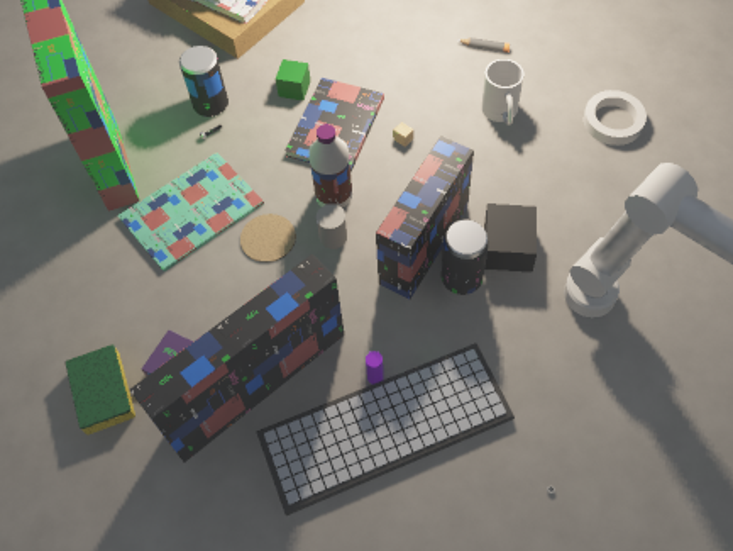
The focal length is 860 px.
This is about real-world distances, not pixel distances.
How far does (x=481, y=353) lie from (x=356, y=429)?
22.5 cm

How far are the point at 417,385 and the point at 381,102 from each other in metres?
0.565

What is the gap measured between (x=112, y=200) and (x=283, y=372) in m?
0.446

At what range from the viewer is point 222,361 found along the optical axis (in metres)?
1.142

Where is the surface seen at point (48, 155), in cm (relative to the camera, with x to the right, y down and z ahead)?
(-56.8, -21.5, 155.5)

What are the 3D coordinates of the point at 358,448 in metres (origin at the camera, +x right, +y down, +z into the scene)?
(-0.012, 0.250, 1.254)

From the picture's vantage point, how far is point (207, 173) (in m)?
1.509

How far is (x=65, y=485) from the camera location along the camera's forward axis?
4.139 feet

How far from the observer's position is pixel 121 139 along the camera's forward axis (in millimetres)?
1542

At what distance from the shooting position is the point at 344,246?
1.437 metres

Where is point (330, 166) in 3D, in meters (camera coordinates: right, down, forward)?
(-0.056, -0.173, 1.368)

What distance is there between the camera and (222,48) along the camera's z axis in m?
1.660

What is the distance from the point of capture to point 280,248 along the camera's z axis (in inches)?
56.53

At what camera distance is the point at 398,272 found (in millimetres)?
1325

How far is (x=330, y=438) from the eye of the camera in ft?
4.134
